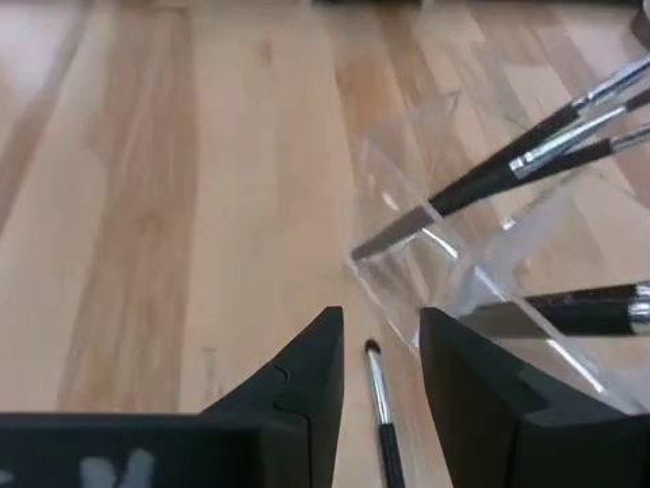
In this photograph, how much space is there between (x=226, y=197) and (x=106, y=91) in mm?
115

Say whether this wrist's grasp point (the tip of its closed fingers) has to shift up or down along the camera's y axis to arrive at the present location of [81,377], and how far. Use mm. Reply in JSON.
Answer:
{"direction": "down", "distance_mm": 34}

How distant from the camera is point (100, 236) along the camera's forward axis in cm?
21.4

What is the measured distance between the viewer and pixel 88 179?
0.765 ft

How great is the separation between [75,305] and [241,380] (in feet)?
0.264

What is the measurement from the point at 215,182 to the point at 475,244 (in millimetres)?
141

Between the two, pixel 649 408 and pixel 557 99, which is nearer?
pixel 649 408

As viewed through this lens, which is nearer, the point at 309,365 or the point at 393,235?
the point at 309,365

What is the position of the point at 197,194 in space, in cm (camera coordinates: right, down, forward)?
(-6.7, -2.6, 23.2)

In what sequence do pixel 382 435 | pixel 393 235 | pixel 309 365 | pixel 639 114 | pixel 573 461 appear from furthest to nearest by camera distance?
pixel 639 114 → pixel 393 235 → pixel 382 435 → pixel 309 365 → pixel 573 461

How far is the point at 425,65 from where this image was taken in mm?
317

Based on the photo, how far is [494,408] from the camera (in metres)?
0.064

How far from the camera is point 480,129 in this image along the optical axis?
11.05 inches

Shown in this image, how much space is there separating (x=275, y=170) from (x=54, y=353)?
0.445 ft

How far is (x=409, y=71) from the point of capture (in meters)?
0.311

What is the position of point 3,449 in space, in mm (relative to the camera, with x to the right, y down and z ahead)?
(-27, 17, 37)

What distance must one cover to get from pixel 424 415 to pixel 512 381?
0.120m

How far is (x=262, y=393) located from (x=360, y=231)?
0.167 m

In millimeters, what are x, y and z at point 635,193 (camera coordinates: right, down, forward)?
(189, -31, 259)

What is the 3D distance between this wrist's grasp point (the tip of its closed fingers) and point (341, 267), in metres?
0.105

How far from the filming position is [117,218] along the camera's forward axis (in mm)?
220

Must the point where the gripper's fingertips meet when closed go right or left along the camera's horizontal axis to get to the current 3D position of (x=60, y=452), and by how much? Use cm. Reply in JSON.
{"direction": "left", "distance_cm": 3.6}

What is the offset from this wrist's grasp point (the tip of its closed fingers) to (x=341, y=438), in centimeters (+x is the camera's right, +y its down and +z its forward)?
(-0.8, 5.6, 6.0)

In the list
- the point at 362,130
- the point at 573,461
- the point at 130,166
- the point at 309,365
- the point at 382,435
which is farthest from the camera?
the point at 362,130

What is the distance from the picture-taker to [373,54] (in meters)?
0.319

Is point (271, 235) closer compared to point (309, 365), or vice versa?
point (309, 365)

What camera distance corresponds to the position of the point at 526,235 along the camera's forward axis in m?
0.233
